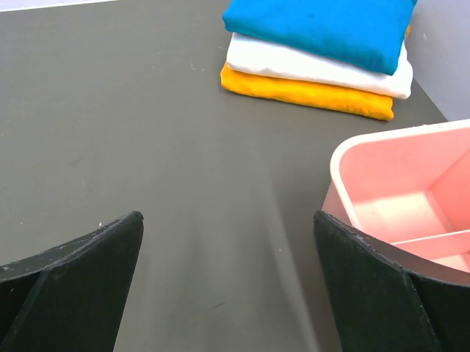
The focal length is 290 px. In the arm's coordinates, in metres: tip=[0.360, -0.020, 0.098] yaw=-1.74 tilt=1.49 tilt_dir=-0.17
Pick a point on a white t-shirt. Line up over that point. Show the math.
White t-shirt: pixel (308, 64)
Spot straight below the gripper: (232, 269)
Offset right in the image ~ 0.073 m
Offset up in the image ~ 0.176 m
Image right, in the arm's axes = (cos(yaw), sin(yaw)) = (cos(-1.74), sin(-1.74)) = (-0.168, -0.986)
Image up, in the arm's axes = (-sin(yaw), cos(yaw)) = (0.986, -0.168)
Move = offset right * image right + offset up * image up = 0.073 * (-0.168, -0.986) + 0.176 * (0.986, -0.168) = (0.161, -0.102) m
New position = tip + move = (0.360, -0.020) + (0.161, -0.102) = (0.521, -0.122) m
Distance to move = sqrt(0.161**2 + (-0.102)**2) = 0.191 m
Lined up to begin with (within 0.02 m)? 0.191 >= 0.02, so no
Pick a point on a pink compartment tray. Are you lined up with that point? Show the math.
Pink compartment tray: pixel (396, 183)
Spot straight below the gripper: (232, 269)
Offset right in the image ~ 0.130 m
Offset up in the image ~ 0.058 m
Image right, in the arm's axes = (cos(yaw), sin(yaw)) = (cos(-1.74), sin(-1.74)) = (-0.168, -0.986)
Image up, in the arm's axes = (-sin(yaw), cos(yaw)) = (0.986, -0.168)
Move = offset right * image right + offset up * image up = 0.130 * (-0.168, -0.986) + 0.058 * (0.986, -0.168) = (0.035, -0.138) m
New position = tip + move = (0.360, -0.020) + (0.035, -0.138) = (0.395, -0.158) m
Distance to move = sqrt(0.035**2 + (-0.138)**2) = 0.142 m
Lined up (within 0.02 m)? 0.142 >= 0.02, so no
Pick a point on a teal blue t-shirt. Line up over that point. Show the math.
Teal blue t-shirt: pixel (323, 26)
Spot straight below the gripper: (232, 269)
Offset right in the image ~ 0.081 m
Offset up in the image ~ 0.183 m
Image right, in the arm's axes = (cos(yaw), sin(yaw)) = (cos(-1.74), sin(-1.74)) = (-0.168, -0.986)
Image up, in the arm's axes = (-sin(yaw), cos(yaw)) = (0.986, -0.168)
Move = offset right * image right + offset up * image up = 0.081 * (-0.168, -0.986) + 0.183 * (0.986, -0.168) = (0.167, -0.111) m
New position = tip + move = (0.360, -0.020) + (0.167, -0.111) = (0.527, -0.131) m
Distance to move = sqrt(0.167**2 + (-0.111)**2) = 0.201 m
Lined up to begin with (within 0.02 m)? 0.201 >= 0.02, so no
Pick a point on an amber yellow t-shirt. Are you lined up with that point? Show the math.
Amber yellow t-shirt: pixel (308, 94)
Spot straight below the gripper: (232, 269)
Offset right in the image ~ 0.078 m
Offset up in the image ~ 0.169 m
Image right, in the arm's axes = (cos(yaw), sin(yaw)) = (cos(-1.74), sin(-1.74)) = (-0.168, -0.986)
Image up, in the arm's axes = (-sin(yaw), cos(yaw)) = (0.986, -0.168)
Move = offset right * image right + offset up * image up = 0.078 * (-0.168, -0.986) + 0.169 * (0.986, -0.168) = (0.154, -0.105) m
New position = tip + move = (0.360, -0.020) + (0.154, -0.105) = (0.514, -0.125) m
Distance to move = sqrt(0.154**2 + (-0.105)**2) = 0.186 m
Lined up (within 0.02 m)? 0.186 >= 0.02, so no
